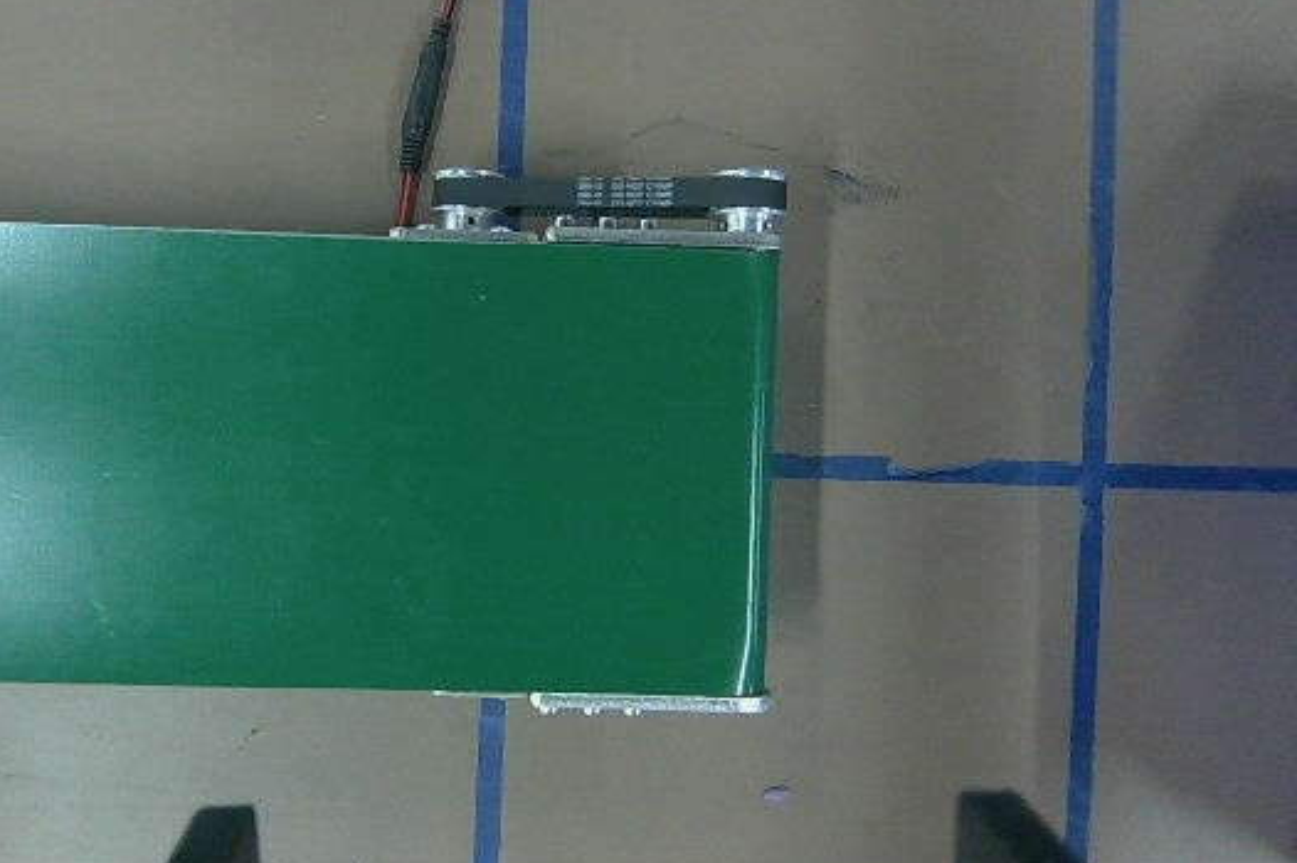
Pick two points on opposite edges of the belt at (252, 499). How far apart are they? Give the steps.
True size ≈ 14.9 cm
Opposite edges: (252, 233), (252, 686)
Size in the image = 686 - 233 = 453 px
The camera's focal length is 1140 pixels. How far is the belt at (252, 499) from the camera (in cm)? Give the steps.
Distance = focal length × true size / size in the image = 1140 × 14.9 / 453 = 37.5 cm
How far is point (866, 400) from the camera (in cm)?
45.5
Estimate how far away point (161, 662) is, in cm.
37.4
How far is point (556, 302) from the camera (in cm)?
37.9
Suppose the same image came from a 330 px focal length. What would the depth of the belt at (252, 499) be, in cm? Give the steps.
Distance = focal length × true size / size in the image = 330 × 14.9 / 453 = 10.9 cm
